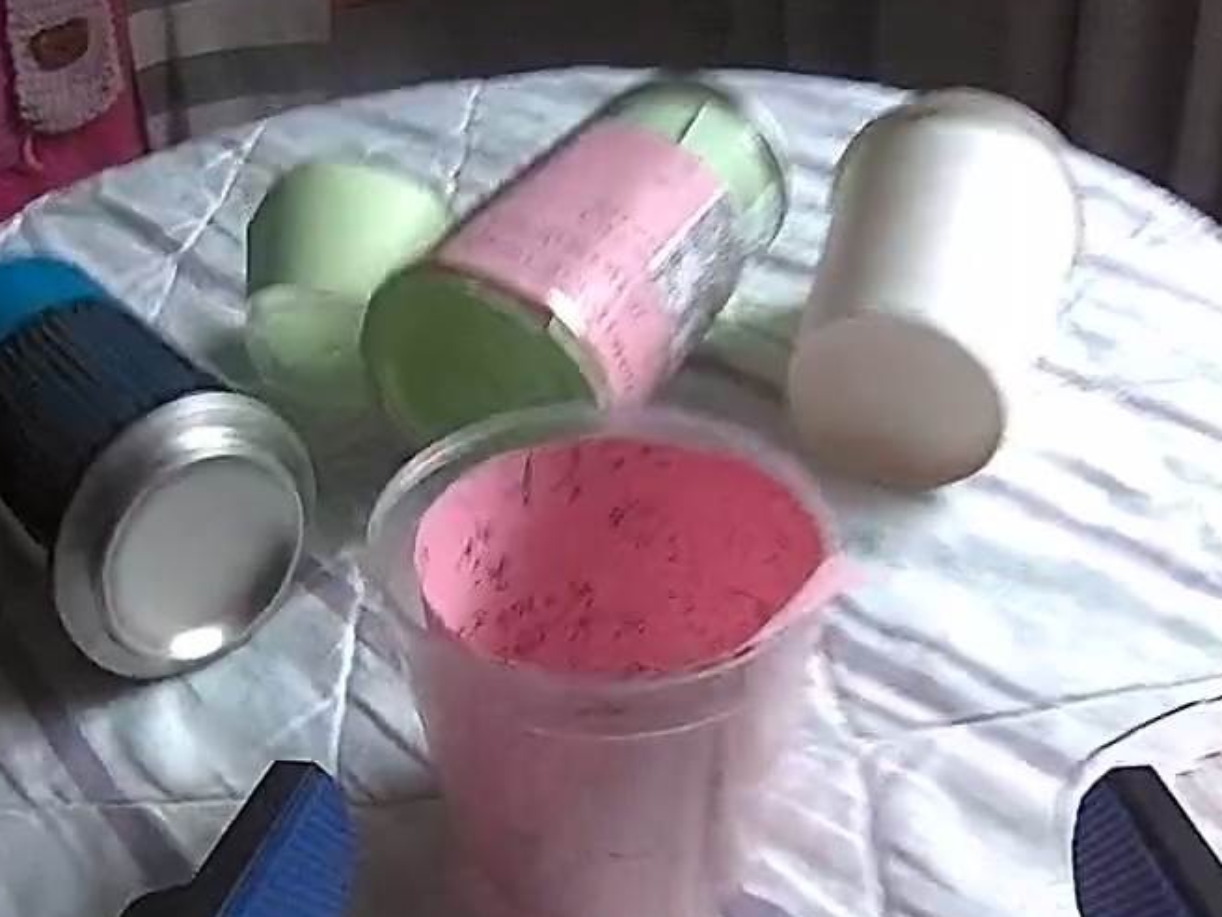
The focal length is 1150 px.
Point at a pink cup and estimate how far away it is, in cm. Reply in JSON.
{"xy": [608, 681], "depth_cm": 14.8}
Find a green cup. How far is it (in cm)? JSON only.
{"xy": [330, 261], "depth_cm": 29.0}
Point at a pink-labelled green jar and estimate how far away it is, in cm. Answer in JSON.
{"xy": [582, 282], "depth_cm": 25.8}
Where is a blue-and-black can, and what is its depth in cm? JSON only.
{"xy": [112, 448], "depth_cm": 20.3}
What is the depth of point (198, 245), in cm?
40.0
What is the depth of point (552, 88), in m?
0.53
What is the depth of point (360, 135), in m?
0.48
